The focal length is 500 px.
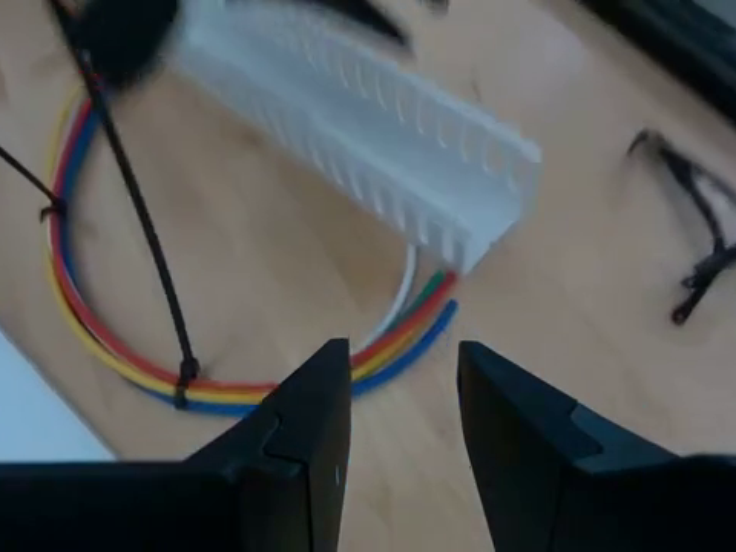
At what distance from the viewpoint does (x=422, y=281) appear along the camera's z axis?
24.8cm

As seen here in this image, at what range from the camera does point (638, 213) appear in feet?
0.825

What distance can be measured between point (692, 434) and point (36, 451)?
0.292 metres

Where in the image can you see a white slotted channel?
(364, 106)

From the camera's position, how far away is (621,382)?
218mm

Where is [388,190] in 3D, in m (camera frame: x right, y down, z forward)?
(0.011, -0.045, 0.267)

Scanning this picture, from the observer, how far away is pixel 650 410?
213 millimetres

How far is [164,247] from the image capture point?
270 mm

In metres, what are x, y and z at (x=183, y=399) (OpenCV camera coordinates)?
(-0.087, 0.058, 0.230)

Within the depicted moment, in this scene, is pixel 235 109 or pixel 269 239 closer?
pixel 269 239

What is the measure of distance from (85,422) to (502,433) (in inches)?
8.85

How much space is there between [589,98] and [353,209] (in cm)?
14.9

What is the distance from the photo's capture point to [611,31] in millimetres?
304

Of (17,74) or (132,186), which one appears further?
(17,74)

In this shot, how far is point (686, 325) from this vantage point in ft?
0.742

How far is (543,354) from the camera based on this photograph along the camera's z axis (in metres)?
0.227

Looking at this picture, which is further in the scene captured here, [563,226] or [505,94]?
[505,94]

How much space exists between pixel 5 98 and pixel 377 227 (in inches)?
11.10

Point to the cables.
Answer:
(164, 382)
